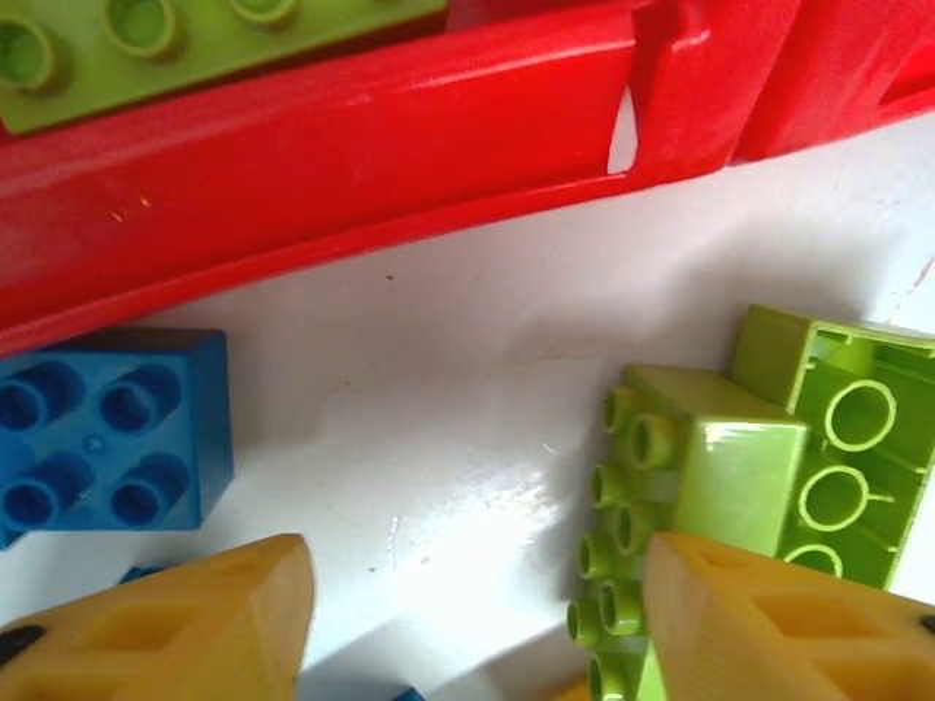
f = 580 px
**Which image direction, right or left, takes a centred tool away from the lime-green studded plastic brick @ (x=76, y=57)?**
right

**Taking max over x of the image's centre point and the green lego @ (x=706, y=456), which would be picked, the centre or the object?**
the object

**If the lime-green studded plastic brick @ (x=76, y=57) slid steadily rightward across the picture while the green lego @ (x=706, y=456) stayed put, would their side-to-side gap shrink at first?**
yes

